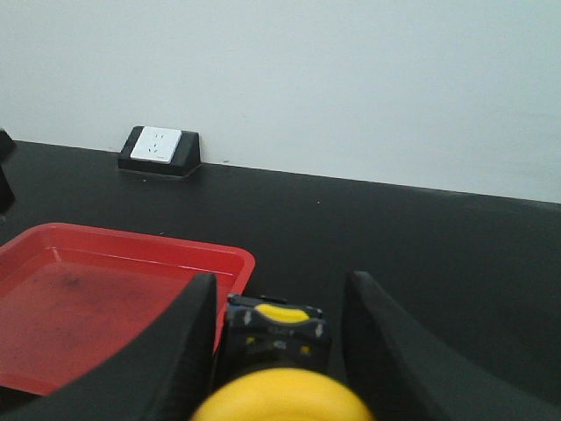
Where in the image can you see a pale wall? (351,79)
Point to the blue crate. no blue crate in this image
